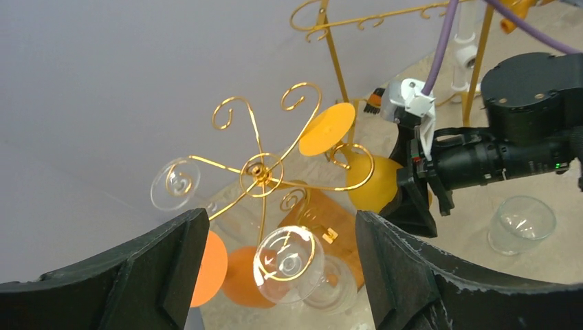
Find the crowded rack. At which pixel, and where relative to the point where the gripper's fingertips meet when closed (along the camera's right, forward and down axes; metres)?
(261, 172), offset (-0.034, 0.215, -0.017)

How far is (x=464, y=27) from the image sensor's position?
514mm

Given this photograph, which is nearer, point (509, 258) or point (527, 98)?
point (527, 98)

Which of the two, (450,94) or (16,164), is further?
(450,94)

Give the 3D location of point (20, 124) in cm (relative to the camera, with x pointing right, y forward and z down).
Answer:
(-44.5, 47.5, -6.7)

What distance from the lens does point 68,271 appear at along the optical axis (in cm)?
7.4

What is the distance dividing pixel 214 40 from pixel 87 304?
0.53m

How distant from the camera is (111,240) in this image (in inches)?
22.44

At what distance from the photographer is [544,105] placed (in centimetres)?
21.9

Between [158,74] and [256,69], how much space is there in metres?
0.18

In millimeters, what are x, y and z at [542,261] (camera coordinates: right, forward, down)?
(407, 482, 157)

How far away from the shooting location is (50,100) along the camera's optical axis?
0.47m

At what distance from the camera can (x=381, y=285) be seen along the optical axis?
105 mm

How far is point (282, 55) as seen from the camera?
600 millimetres

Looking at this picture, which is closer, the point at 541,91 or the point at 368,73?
the point at 541,91

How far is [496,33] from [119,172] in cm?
94.7

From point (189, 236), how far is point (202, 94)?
1.679 ft

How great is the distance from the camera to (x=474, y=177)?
0.30 m
